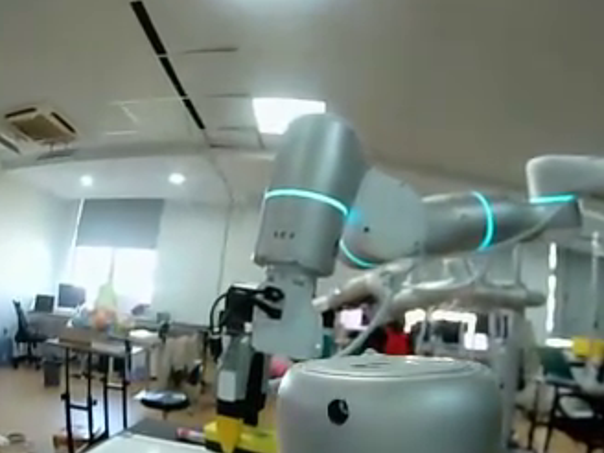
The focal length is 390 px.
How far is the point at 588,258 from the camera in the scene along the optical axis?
4.259 m

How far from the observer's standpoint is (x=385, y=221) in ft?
1.558

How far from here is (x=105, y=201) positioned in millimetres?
5429

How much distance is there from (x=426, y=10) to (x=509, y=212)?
5.958 feet

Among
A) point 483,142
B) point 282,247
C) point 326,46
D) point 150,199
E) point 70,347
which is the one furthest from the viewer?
point 150,199

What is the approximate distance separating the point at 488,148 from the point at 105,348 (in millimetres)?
3322

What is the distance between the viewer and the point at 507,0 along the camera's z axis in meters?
1.630

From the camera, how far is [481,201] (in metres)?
0.571

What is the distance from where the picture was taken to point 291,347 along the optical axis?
0.395m

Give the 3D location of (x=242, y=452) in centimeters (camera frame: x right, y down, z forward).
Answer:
(-8.0, 24.8, 38.9)

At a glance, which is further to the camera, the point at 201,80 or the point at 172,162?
the point at 172,162

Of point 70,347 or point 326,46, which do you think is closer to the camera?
point 70,347

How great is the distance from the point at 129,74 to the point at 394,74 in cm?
199.9

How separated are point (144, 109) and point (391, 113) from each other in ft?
7.119

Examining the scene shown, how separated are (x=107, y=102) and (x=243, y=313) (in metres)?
3.471

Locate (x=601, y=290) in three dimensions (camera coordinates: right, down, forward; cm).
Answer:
(394.8, 66.6, 405.2)

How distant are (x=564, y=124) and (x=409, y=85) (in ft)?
4.098

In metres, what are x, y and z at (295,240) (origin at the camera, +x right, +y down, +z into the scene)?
(-0.007, 0.014, 0.411)

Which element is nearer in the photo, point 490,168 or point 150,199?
point 490,168

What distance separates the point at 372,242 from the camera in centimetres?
47.4

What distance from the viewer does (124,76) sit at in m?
2.754

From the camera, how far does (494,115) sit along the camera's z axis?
2717 mm

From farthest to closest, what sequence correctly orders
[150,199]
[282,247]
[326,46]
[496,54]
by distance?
[150,199] > [326,46] > [496,54] > [282,247]
